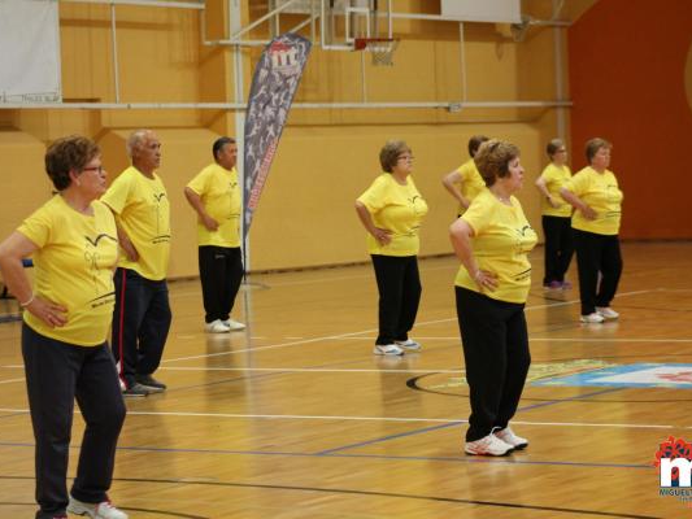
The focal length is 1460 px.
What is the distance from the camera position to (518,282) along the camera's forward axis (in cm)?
761

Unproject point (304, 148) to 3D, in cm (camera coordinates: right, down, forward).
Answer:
(-66, -176, 2315)

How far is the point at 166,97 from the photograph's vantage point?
851 inches

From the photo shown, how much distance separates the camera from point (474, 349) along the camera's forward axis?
757cm

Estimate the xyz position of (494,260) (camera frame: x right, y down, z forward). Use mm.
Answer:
(771, 3, 7599)

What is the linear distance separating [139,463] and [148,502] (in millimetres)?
1114

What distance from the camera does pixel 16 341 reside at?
573 inches

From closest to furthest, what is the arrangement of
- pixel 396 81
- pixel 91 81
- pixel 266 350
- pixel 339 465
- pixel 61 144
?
pixel 61 144 → pixel 339 465 → pixel 266 350 → pixel 91 81 → pixel 396 81

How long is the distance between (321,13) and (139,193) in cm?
1243

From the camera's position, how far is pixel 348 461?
25.2 feet

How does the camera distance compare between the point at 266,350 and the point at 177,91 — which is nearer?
the point at 266,350

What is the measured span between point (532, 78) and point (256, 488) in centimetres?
2094

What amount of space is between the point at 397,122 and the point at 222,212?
10.5 metres

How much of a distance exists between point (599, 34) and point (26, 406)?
18701 mm

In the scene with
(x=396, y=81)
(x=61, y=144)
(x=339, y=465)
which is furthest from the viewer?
(x=396, y=81)

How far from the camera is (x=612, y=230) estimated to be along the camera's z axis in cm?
1378

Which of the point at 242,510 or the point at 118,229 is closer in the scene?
the point at 242,510

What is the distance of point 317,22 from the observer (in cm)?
2324

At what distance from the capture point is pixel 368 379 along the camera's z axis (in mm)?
10866

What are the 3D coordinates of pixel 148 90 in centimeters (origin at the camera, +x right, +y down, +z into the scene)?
(-288, -247, 2134)

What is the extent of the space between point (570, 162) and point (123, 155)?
33.1 ft

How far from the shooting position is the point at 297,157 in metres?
23.1

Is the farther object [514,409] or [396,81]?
[396,81]
